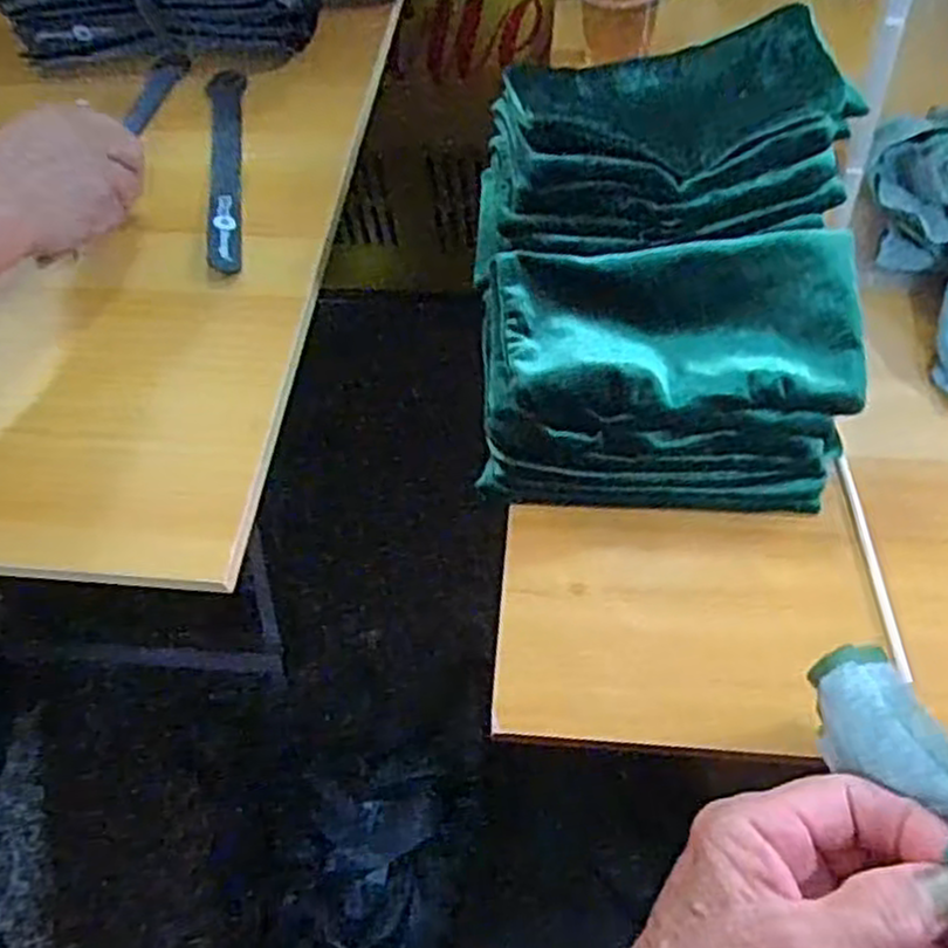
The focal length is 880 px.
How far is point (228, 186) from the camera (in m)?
0.56
